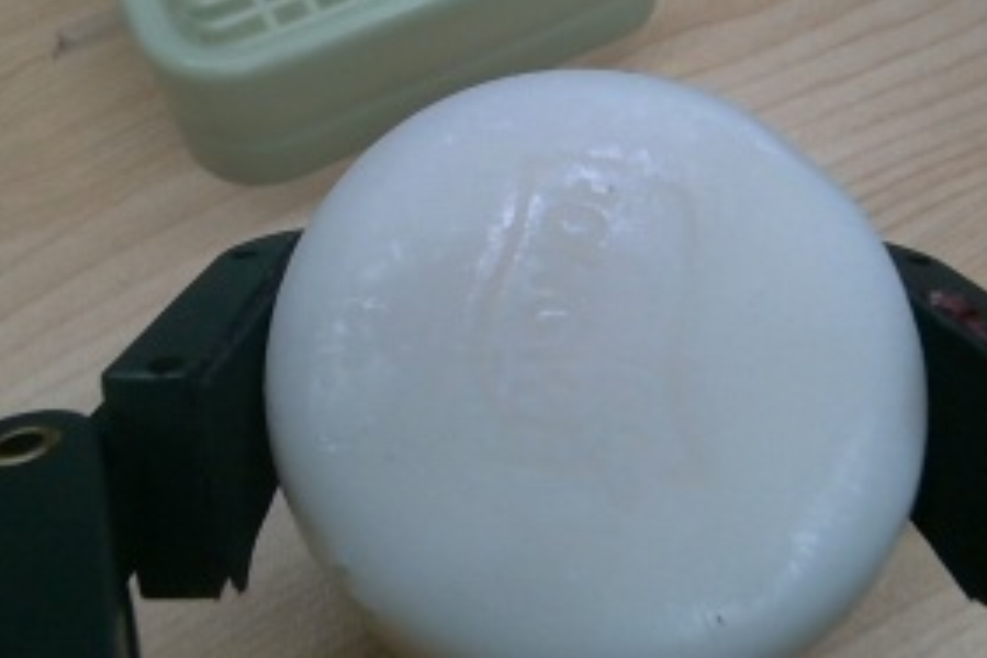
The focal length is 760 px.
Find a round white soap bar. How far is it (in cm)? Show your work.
Pixel: (600, 393)
Edges: (271, 365), (918, 365)
Size in pixels = 918 - 271 = 647 px
Actual size ≈ 6.3 cm
Depth = focal length · actual size / size in pixels = 760 · 6.3 / 647 = 7.4 cm
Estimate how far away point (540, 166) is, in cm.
7.6
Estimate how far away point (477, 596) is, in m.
0.06
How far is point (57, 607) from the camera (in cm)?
4.9
